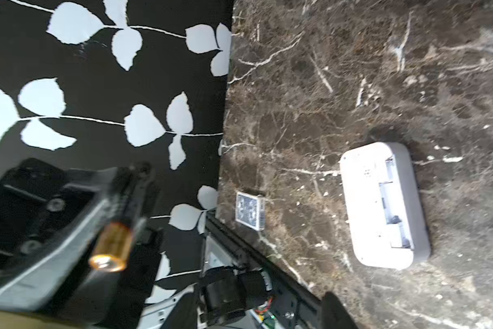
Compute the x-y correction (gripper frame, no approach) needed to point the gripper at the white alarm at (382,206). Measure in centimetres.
14.7 centimetres to the right, 11.7 centimetres down
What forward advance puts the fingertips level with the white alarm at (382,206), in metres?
Approximately 0.196 metres
